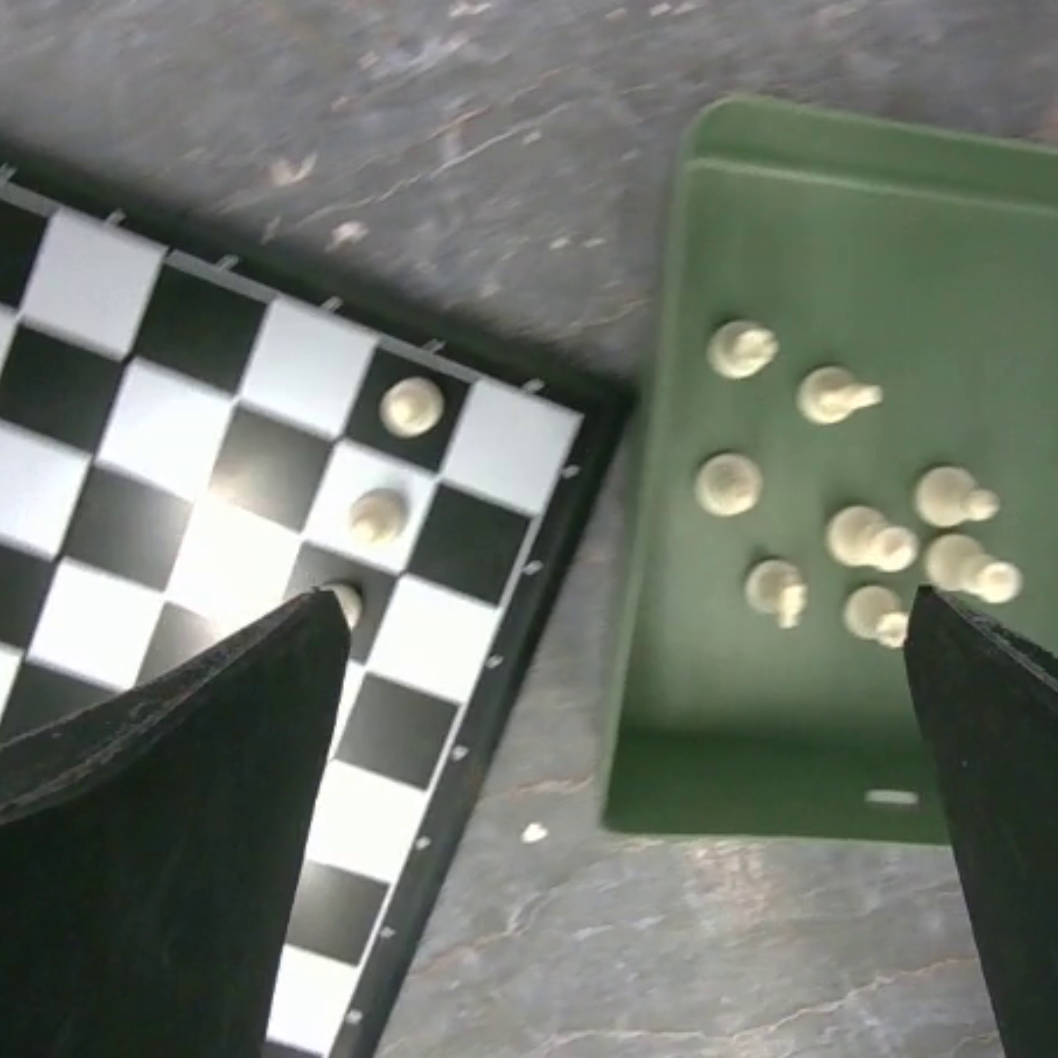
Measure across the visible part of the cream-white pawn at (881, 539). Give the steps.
Physical size: about 3.1 cm
Opposite edges: (827, 532), (917, 544)
Size in pixels = sqrt((917 - 827)^2 + (544 - 532)^2) = 91 px
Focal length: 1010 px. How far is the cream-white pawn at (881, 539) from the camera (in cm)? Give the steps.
Depth = focal length * physical size / size in pixels = 1010 * 3.1 / 91 = 34.4 cm
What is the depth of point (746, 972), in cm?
35.2
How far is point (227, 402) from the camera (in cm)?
29.5
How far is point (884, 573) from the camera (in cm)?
33.4
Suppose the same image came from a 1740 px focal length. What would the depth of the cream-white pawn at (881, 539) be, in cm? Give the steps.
Depth = focal length * physical size / size in pixels = 1740 * 3.1 / 91 = 59.3 cm
